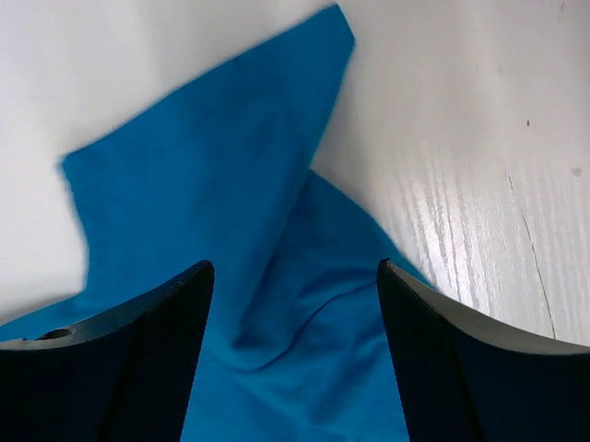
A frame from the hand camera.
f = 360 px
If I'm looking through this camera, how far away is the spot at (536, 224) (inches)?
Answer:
6.6 inches
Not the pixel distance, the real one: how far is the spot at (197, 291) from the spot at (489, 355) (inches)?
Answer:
3.6 inches
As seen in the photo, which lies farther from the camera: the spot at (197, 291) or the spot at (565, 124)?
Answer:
the spot at (565, 124)
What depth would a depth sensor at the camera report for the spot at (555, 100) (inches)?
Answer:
6.2 inches
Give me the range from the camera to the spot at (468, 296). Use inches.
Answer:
7.0 inches
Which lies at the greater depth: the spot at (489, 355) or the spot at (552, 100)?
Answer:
the spot at (552, 100)
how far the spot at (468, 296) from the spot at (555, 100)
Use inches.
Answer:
3.8 inches
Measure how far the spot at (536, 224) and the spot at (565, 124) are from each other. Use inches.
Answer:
1.8 inches
